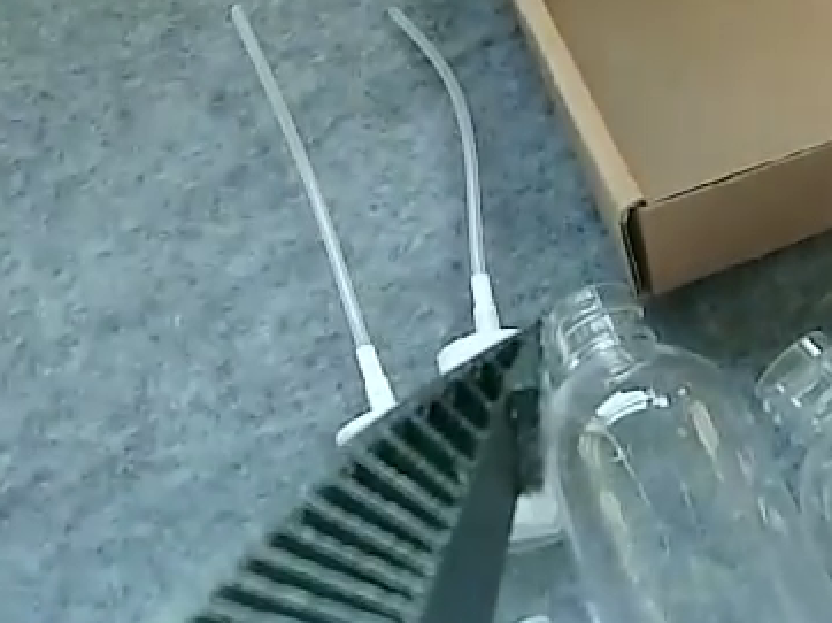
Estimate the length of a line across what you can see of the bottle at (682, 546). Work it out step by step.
Real span ≈ 4.4 cm
Opposite edges: (586, 590), (790, 499)
Span in the image = sqrt((790 - 586)^2 + (590 - 499)^2) = 223 px
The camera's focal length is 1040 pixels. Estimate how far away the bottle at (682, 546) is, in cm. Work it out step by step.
Depth = focal length * real span / span in the image = 1040 * 4.4 / 223 = 20.5 cm
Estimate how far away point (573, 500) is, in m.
0.211
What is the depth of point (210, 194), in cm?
25.9
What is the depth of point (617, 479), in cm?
21.2
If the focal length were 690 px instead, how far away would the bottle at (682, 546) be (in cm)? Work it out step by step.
Depth = focal length * real span / span in the image = 690 * 4.4 / 223 = 13.6 cm
